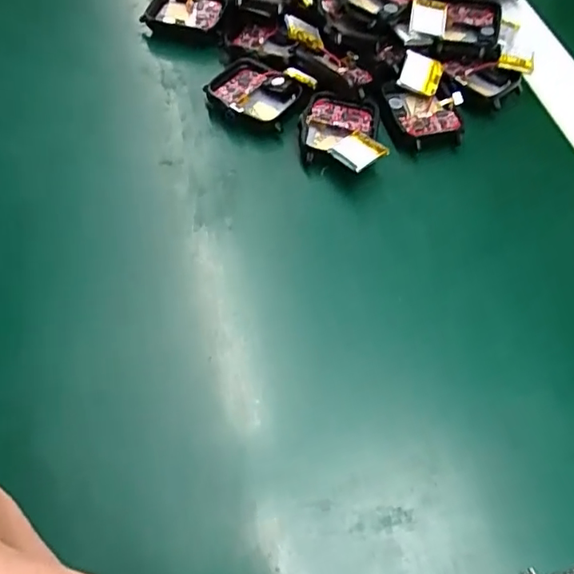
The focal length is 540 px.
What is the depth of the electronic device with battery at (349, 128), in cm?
26.2
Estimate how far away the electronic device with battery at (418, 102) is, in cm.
27.7
